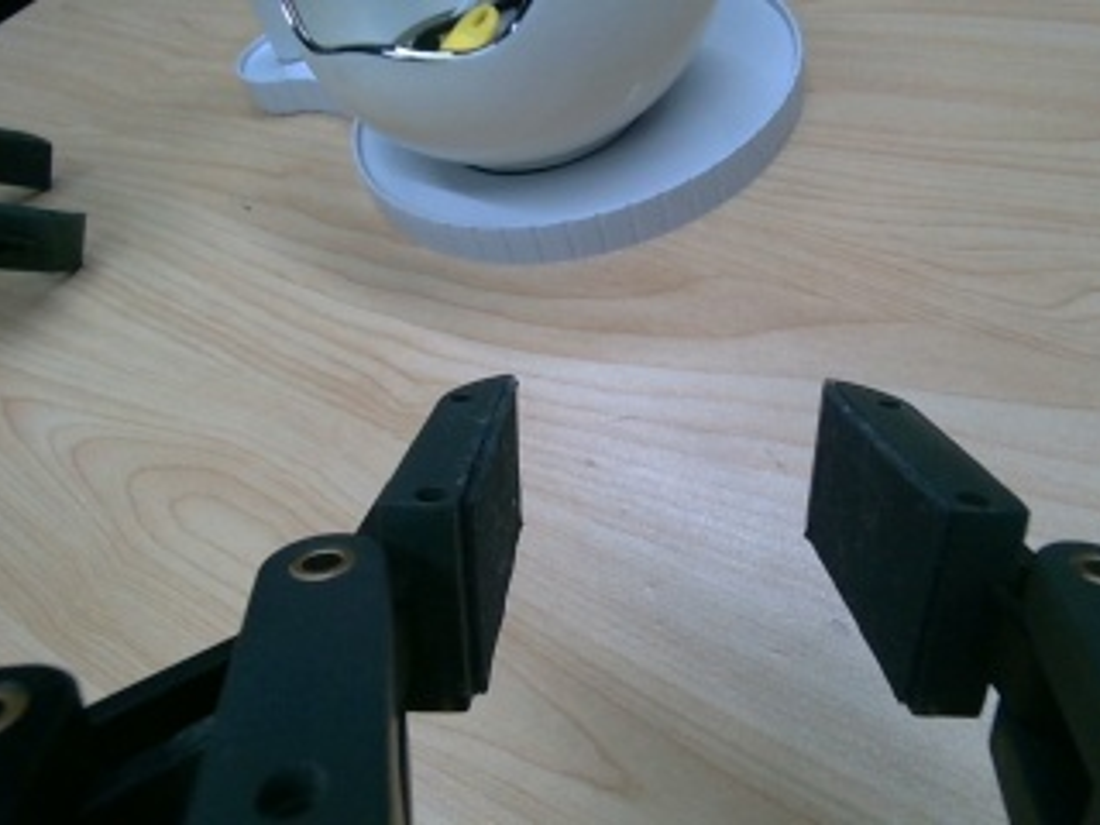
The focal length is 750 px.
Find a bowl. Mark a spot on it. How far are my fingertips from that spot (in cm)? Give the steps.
Where the fingertips would meet: pixel (666, 455), depth ~ 11.2 cm
Bowl: pixel (503, 84), depth ~ 19.2 cm
Forward = object depth - fingertip depth = 19.2 - 11.2 = 8.0 cm
Right of the fingertips ~ -3.5 cm
Down from the fingertips ~ -9.1 cm
Distance = sqrt(forward**2 + right**2 + down**2) = sqrt(8.0**2 + (-3.5)**2 + (-9.1)**2) = 12.6 cm
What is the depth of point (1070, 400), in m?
0.18
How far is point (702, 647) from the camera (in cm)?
16.1
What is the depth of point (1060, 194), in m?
0.21
